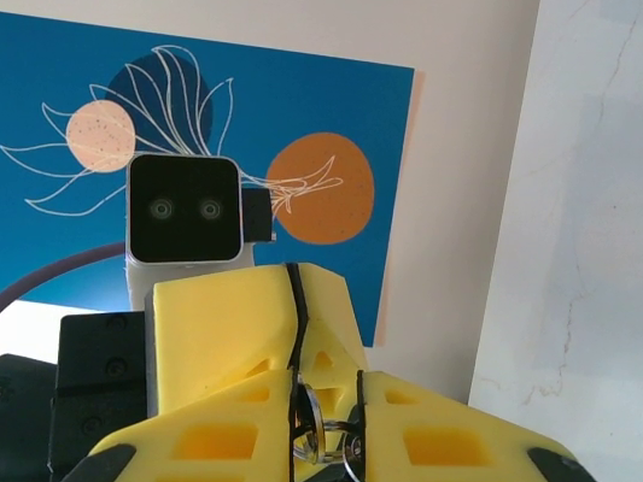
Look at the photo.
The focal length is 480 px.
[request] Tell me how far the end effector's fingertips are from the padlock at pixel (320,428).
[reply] 1.2 cm.
